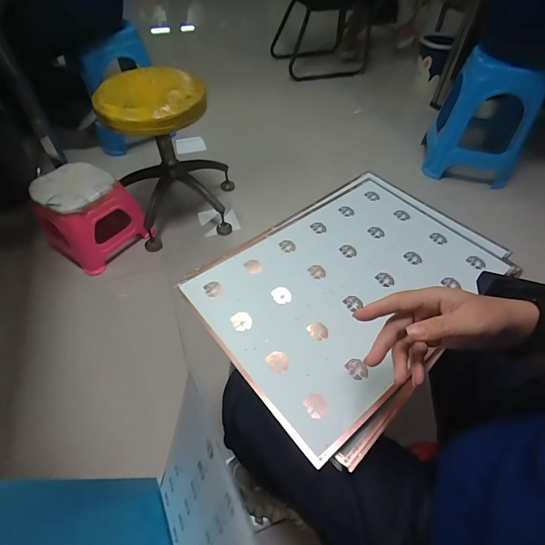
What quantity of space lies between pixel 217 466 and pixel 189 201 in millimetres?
1043

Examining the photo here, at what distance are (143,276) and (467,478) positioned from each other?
1.025 meters

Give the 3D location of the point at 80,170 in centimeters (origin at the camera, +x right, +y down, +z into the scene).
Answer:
(-59.6, -31.6, 105.4)

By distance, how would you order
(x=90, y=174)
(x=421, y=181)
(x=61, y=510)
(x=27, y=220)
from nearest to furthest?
(x=61, y=510)
(x=90, y=174)
(x=27, y=220)
(x=421, y=181)

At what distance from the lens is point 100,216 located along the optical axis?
40.27 inches

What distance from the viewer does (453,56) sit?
1.916 m

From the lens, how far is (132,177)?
3.877 ft

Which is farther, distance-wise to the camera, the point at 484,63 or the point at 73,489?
the point at 484,63

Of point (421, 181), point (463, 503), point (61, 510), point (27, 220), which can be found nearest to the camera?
point (463, 503)

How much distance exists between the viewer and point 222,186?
1384 millimetres

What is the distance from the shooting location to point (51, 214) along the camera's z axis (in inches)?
38.72

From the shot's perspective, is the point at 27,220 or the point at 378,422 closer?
the point at 378,422

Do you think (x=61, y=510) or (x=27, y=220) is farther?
(x=27, y=220)

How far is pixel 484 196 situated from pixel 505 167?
0.440ft

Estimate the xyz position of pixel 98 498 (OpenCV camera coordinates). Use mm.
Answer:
(-296, 386, 570)

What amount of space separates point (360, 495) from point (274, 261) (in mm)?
320

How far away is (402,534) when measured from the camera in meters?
0.374

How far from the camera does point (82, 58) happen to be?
1.410 metres

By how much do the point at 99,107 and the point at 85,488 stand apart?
0.907m

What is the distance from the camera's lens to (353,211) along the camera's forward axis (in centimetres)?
58.2

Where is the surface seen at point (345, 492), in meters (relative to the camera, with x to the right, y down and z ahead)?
(0.089, 0.266, 0.399)

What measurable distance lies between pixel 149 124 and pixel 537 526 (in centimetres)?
101.7

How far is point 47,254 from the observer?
3.728ft
